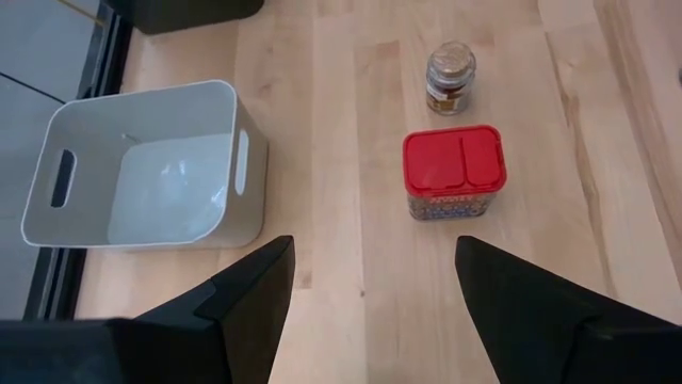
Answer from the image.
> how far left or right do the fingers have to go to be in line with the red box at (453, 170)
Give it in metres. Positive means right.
0.062
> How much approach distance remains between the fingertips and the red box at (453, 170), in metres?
0.123
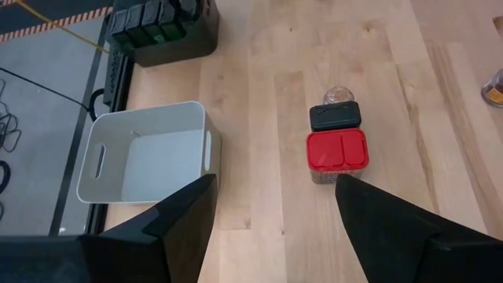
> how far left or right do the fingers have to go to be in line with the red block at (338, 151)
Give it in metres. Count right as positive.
0.083
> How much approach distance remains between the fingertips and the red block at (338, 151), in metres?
0.167
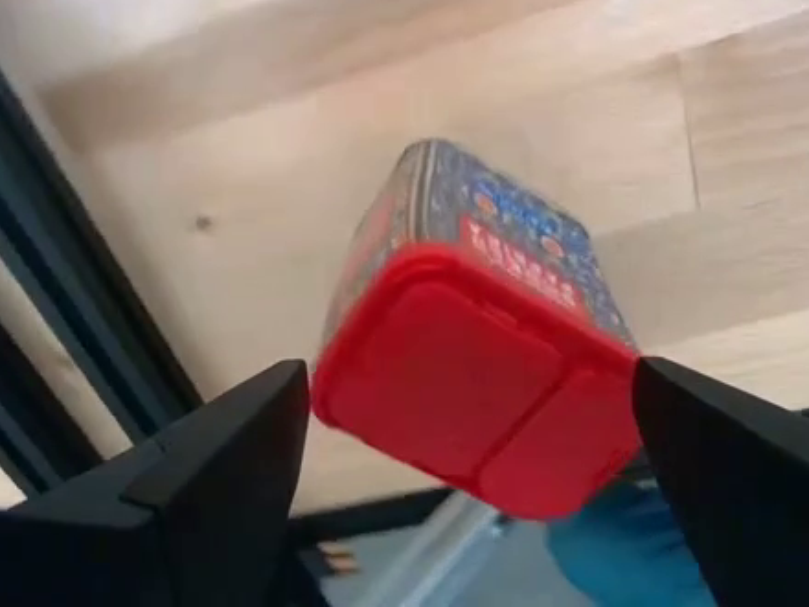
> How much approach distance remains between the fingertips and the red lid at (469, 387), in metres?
0.006
